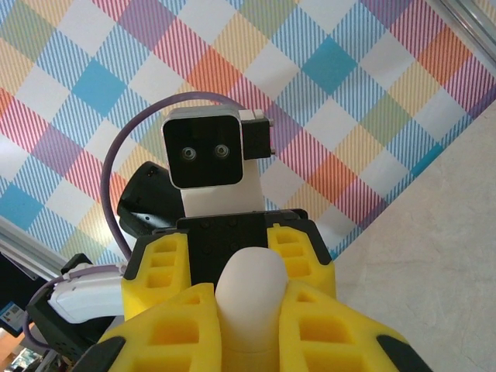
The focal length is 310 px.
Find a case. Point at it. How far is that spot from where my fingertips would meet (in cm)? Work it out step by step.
Where the fingertips would meet: pixel (249, 301), depth ≈ 9.3 cm
Case: pixel (249, 298), depth ≈ 7.7 cm
Ahead = object depth - fingertip depth = 7.7 - 9.3 = -1.6 cm
Right of the fingertips ≈ 0.0 cm
Down from the fingertips ≈ -0.7 cm
Distance = √(ahead² + right² + down²) = √((-1.6)² + 0.0² + (-0.7)²) = 1.7 cm
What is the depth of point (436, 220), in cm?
52.9
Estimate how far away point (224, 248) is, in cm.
17.9
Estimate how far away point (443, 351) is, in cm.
38.3
